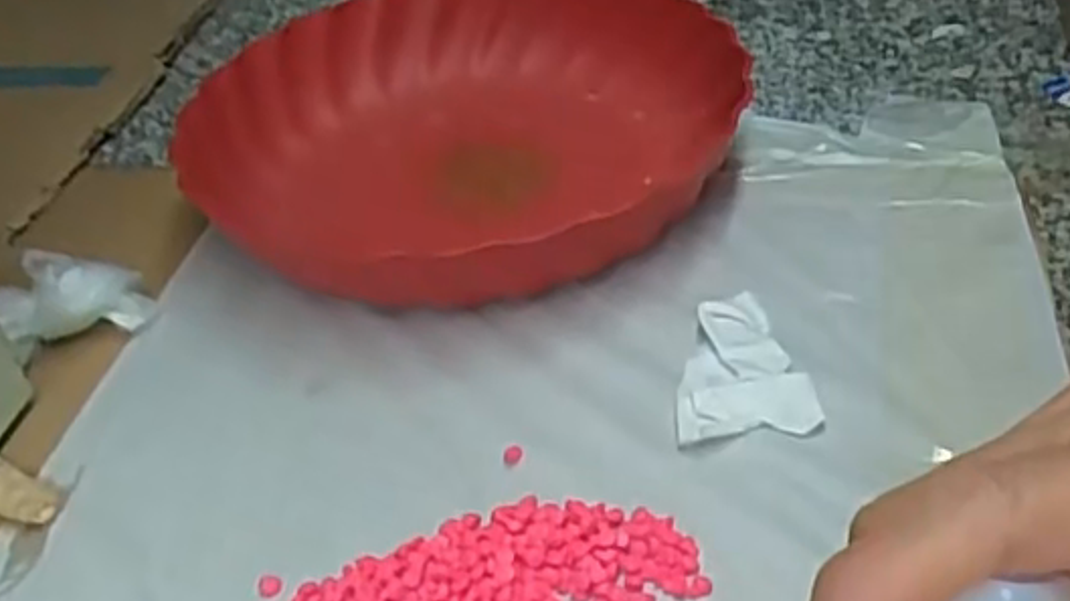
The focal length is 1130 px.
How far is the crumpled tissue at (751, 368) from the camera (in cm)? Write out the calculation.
Edge pixels: (744, 291), (744, 433)
Actual size ~ 5.1 cm
Apparent size = 433 - 291 = 142 px
Distance = focal length * actual size / apparent size = 1130 * 5.1 / 142 = 40.6 cm
